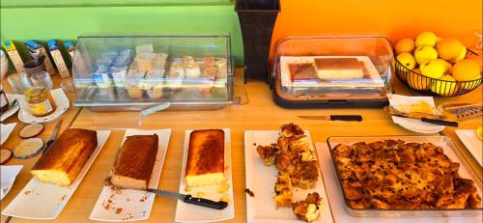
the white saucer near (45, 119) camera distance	49.9 in
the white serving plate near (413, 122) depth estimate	47.9 in
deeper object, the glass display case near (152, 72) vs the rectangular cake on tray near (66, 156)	the glass display case
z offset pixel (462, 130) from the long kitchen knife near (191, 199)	7.1 in
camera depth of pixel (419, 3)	54.4 in
